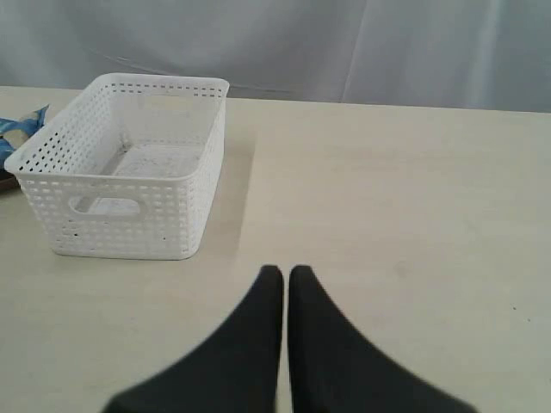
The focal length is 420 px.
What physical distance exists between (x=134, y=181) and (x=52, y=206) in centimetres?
7.5

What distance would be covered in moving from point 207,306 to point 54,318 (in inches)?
4.42

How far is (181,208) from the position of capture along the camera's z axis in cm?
33.9

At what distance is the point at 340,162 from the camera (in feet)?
1.718

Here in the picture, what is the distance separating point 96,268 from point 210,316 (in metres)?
0.113

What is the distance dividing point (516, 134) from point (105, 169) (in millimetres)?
555

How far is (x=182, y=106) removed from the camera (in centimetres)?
50.6

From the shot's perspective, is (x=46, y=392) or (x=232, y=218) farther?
(x=232, y=218)

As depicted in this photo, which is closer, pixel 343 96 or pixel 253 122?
pixel 253 122

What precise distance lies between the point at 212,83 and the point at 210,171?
0.130 metres

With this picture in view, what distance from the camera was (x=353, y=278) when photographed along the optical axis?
1.192 ft

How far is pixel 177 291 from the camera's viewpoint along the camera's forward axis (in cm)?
34.5

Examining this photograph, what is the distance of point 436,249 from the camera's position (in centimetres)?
39.8

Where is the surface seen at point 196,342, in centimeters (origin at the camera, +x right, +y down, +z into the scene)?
(-5.6, 11.1, 30.7)

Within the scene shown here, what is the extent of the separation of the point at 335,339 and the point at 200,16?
3.231 ft

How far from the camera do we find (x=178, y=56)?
1.007 metres

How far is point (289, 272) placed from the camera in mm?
110

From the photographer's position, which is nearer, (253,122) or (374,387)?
(374,387)

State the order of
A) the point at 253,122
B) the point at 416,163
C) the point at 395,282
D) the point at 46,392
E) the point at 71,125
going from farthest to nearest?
the point at 253,122, the point at 416,163, the point at 71,125, the point at 395,282, the point at 46,392

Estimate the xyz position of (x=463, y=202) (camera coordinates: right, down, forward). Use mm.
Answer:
(205, 15, 463)

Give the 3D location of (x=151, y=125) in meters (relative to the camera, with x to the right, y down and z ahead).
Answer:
(-0.151, -0.078, 0.520)

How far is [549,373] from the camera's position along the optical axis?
0.297 m

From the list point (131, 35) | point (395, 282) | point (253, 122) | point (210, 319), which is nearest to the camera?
point (210, 319)
